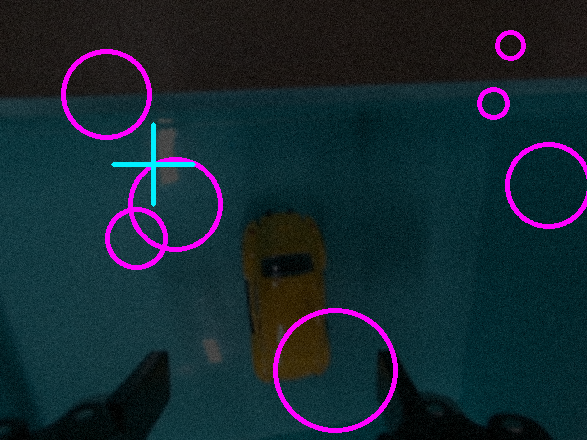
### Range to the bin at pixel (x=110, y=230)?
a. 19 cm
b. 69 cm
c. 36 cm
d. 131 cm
a

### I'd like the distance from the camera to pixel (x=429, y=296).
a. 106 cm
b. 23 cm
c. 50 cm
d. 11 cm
b

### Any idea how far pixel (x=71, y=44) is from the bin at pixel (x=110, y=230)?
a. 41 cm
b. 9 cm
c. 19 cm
b

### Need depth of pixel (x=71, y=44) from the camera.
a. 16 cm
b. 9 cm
a

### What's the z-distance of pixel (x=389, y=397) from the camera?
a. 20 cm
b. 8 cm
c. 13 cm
c

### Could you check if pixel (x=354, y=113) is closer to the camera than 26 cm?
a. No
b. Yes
b

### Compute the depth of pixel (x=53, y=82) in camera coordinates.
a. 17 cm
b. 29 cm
a

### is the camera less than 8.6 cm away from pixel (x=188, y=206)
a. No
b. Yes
a

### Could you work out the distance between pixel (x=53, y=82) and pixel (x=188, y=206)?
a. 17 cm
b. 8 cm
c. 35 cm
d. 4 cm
b

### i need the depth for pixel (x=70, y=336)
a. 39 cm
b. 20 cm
b

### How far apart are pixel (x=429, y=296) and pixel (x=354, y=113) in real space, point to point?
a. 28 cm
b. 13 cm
b

